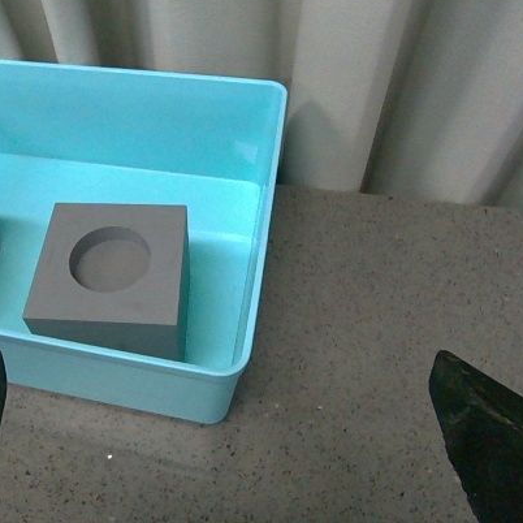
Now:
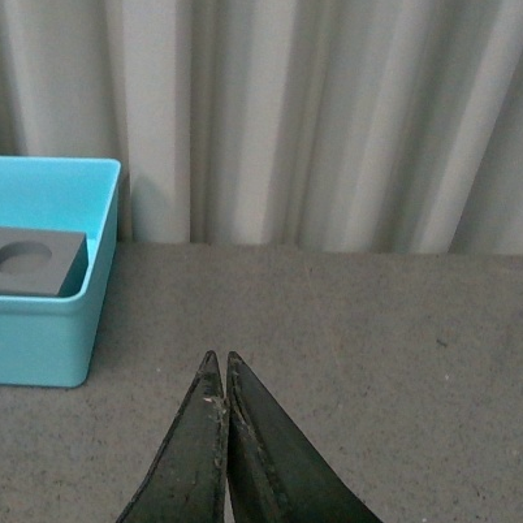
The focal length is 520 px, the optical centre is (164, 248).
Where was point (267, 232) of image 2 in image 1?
[477, 187]
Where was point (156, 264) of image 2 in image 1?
[317, 226]
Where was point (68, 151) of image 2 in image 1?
[211, 62]
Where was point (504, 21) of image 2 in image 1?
out of view
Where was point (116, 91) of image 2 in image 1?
out of view
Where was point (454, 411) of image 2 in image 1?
out of view
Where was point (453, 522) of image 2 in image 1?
out of view
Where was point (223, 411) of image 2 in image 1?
on the gripper
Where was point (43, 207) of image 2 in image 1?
[172, 136]
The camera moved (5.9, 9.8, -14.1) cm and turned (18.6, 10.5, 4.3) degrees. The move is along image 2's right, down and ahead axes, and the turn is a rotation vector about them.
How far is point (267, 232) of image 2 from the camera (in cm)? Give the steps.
Match in image 1: (477, 187)
Lens distortion: small
Without the rotation = (477, 187) rotated by (-18.6, -10.5, -4.3) degrees = (362, 338)
Shift in y = 338 - 232 = 106 px
Pixels from centre = 338 - 248 = 90 px
Depth = (focal length · move down - pixels from centre · move ahead) / shift = (520 · 9.8 - 90 · (-14.1)) / 106 = (5096 - (-1269)) / 106 = 6365 / 106 = 60.0 cm
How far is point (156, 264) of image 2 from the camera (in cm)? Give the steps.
Match in image 1: (317, 226)
Lens distortion: small
Without the rotation = (317, 226) rotated by (-18.6, -10.5, -4.3) degrees = (225, 389)
Shift in y = 389 - 264 = 125 px
Pixels from centre = 389 - 248 = 141 px
Depth = (focal length · move down - pixels from centre · move ahead) / shift = (520 · 9.8 - 141 · (-14.1)) / 125 = (5096 - (-1988.1)) / 125 = 7084.1 / 125 = 56.7 cm
